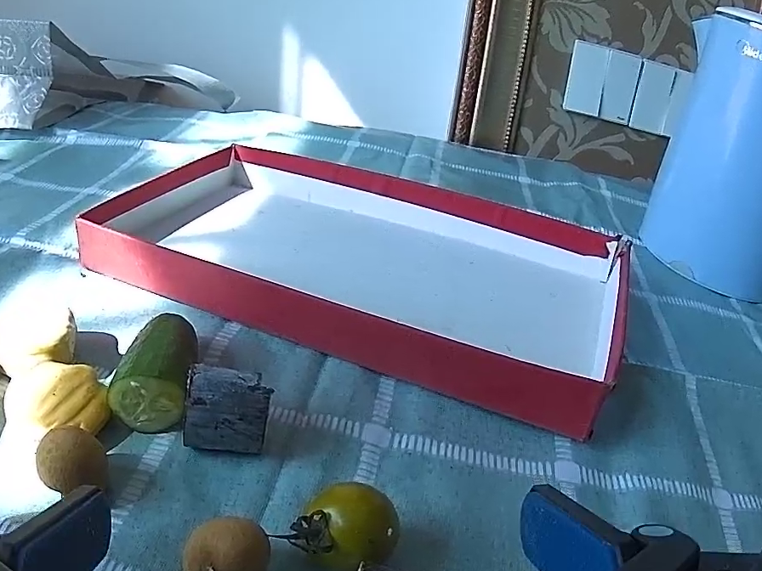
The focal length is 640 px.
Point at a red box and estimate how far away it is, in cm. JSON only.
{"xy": [499, 308], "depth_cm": 38.2}
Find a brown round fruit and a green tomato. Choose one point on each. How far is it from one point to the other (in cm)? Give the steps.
Brown round fruit: pixel (225, 558), depth ≈ 19.7 cm
Green tomato: pixel (348, 523), depth ≈ 20.7 cm
Difference across the image ≈ 4.1 cm
Depth difference = 20.7 - 19.7 = 1.0 cm
Straight-line distance = sqrt(difference across the image^2 + depth difference^2) = sqrt(4.1^2 + 1.0^2) = 4.2 cm
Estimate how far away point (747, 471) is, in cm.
28.2
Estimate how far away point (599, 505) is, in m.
0.259
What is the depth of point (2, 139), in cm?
59.5
